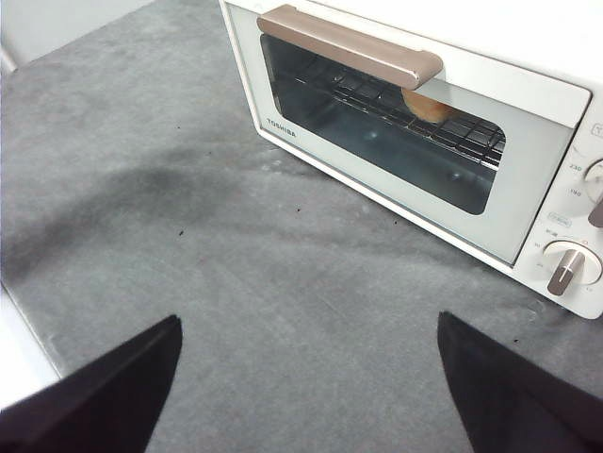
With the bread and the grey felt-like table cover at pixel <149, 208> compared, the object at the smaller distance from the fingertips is the bread.
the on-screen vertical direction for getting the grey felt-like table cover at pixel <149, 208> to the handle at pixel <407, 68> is up
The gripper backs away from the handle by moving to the left.
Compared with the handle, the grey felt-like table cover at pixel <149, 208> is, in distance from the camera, farther.
